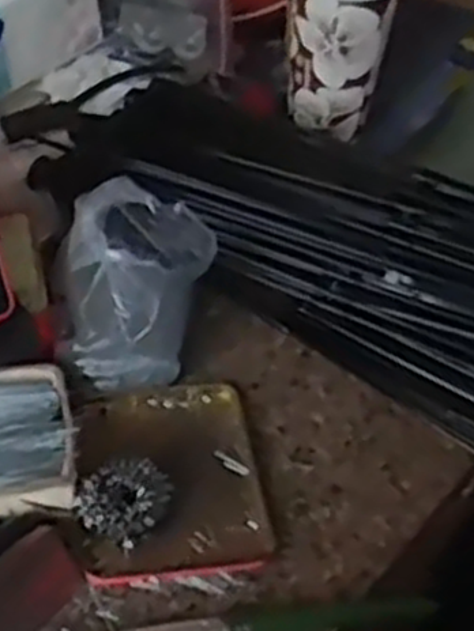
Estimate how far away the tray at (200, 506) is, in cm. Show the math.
Endpoints: (172, 385), (172, 578)
Actual size ≈ 10.7 cm
Size in the image = 578 - 385 = 193 px
Focal length ≈ 1010 px
Distance from the camera = focal length · actual size / size in the image = 1010 · 10.7 / 193 = 56.0 cm
